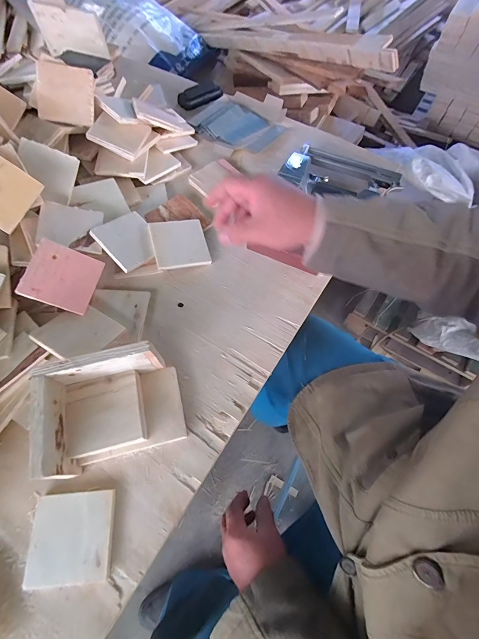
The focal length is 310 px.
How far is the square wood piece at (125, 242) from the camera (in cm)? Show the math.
Endpoints: (112, 220), (138, 268)
Actual size ≈ 9.3 cm
Apparent size = √((138 - 112)² + (268 - 220)²) = 55 px
Depth = focal length × actual size / apparent size = 310 × 9.3 / 55 = 52.4 cm
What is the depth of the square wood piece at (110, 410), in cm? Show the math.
Endpoints: (63, 425), (143, 407)
Actual size ≈ 10.9 cm
Apparent size = √((143 - 63)² + (425 - 407)²) = 82 px
Depth = focal length × actual size / apparent size = 310 × 10.9 / 82 = 41.2 cm
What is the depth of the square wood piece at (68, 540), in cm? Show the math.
Endpoints: (69, 492), (68, 586)
Actual size ≈ 11.4 cm
Apparent size = √((69 - 68)² + (586 - 492)²) = 94 px
Depth = focal length × actual size / apparent size = 310 × 11.4 / 94 = 37.6 cm
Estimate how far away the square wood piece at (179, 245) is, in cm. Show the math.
Endpoints: (153, 249), (206, 242)
Actual size ≈ 9.5 cm
Apparent size = √((206 - 153)² + (249 - 242)²) = 53 px
Depth = focal length × actual size / apparent size = 310 × 9.5 / 53 = 55.6 cm
